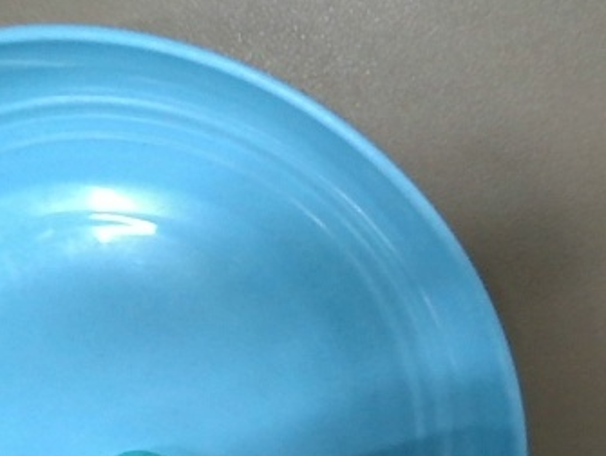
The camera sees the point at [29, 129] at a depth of 159 mm.
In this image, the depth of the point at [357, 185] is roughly 151 mm.
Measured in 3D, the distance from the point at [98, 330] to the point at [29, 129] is 49 mm.
